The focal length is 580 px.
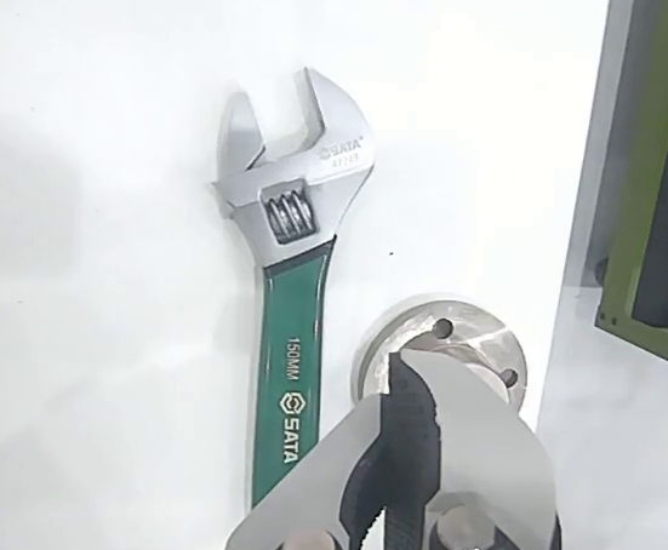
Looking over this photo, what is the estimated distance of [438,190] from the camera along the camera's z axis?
0.588 feet

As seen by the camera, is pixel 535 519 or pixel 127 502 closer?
pixel 535 519

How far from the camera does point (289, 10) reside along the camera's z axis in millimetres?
168

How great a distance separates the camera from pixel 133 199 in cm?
17.1

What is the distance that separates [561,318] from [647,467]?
0.351 metres

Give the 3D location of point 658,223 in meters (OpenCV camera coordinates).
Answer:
(0.401, -0.070, 0.705)

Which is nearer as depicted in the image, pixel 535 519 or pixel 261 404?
pixel 535 519

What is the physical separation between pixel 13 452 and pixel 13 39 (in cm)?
11.4

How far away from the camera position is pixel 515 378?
18.7 centimetres

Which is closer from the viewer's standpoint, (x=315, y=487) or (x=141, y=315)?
(x=315, y=487)

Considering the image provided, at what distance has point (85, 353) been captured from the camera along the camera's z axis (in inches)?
6.92

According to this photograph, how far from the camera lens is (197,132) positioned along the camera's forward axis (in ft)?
0.556

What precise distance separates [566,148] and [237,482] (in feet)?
0.495

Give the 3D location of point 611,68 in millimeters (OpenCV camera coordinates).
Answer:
(383, -291, 827)

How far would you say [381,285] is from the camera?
18.2cm

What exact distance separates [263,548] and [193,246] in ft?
0.350

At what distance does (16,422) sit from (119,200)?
7.4 cm

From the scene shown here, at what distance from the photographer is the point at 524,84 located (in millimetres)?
177

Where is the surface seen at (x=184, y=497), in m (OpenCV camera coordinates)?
(-0.051, 0.073, 0.188)

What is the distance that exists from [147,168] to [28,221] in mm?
35

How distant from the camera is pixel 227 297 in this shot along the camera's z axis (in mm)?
178
